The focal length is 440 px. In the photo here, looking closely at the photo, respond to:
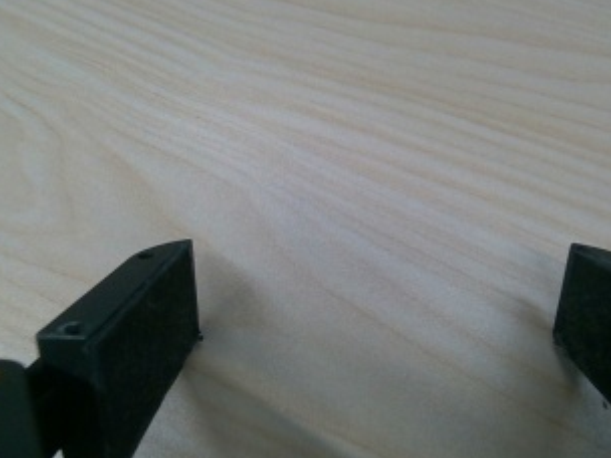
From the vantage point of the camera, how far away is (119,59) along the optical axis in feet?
0.49

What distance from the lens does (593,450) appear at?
3.36 inches

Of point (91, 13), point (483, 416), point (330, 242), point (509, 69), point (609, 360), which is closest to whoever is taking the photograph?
point (609, 360)

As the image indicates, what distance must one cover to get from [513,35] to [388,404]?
0.424 feet

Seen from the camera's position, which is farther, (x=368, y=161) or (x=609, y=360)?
(x=368, y=161)

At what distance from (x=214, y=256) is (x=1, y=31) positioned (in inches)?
4.78

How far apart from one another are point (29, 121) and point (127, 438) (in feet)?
0.37

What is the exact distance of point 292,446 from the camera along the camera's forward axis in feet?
0.29

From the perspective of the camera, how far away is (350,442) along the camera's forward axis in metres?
0.09

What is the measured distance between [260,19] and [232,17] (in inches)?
0.40

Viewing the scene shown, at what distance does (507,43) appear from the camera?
5.67 inches

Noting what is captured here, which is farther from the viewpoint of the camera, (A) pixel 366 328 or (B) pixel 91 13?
(B) pixel 91 13

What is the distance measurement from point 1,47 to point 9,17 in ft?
0.05

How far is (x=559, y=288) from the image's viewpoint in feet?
0.34

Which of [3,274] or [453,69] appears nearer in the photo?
[3,274]

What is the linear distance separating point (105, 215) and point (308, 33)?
90 millimetres

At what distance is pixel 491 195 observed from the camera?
11.6 cm

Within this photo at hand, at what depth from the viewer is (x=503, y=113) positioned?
12.9 cm

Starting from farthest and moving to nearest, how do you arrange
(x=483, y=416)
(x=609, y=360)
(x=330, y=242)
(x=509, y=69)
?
1. (x=509, y=69)
2. (x=330, y=242)
3. (x=483, y=416)
4. (x=609, y=360)

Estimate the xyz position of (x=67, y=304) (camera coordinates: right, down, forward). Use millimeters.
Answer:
(-57, 18, 108)

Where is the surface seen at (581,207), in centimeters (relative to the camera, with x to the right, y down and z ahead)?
(7.4, -0.6, 11.2)

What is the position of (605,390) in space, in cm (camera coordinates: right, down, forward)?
(5.0, 2.7, 7.0)

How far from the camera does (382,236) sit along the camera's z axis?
4.40 inches
